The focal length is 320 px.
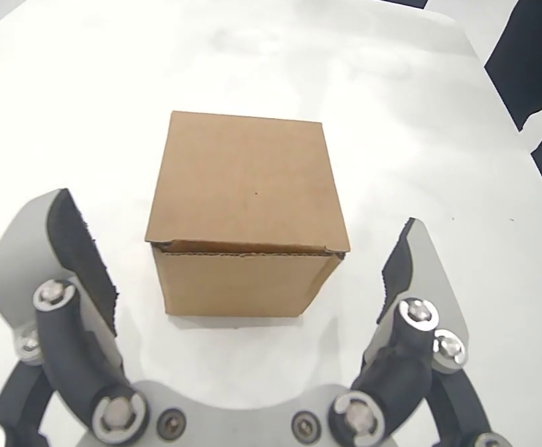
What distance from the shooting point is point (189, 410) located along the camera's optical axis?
0.199 feet

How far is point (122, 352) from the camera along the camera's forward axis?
0.170m

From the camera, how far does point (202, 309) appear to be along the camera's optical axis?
0.176m

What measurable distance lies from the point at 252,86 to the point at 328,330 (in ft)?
0.796

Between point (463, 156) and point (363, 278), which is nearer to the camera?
point (363, 278)

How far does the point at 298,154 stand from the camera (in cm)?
14.6

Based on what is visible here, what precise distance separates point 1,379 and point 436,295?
8.07 inches

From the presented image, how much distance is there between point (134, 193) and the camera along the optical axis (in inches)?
8.91

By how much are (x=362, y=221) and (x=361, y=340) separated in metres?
0.087

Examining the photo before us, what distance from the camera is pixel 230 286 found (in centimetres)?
14.7

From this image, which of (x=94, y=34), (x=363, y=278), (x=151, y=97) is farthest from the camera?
(x=94, y=34)

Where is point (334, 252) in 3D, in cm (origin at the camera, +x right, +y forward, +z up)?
(2.4, 12.6, -1.1)

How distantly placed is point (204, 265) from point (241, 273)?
1.8cm

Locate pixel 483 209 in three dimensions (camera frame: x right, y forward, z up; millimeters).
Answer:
(172, 270, 12)

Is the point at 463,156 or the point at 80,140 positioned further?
the point at 463,156

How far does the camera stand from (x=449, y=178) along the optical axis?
0.285 meters

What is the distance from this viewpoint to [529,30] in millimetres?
622

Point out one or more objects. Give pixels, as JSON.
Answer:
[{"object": "carton", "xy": [245, 182]}]
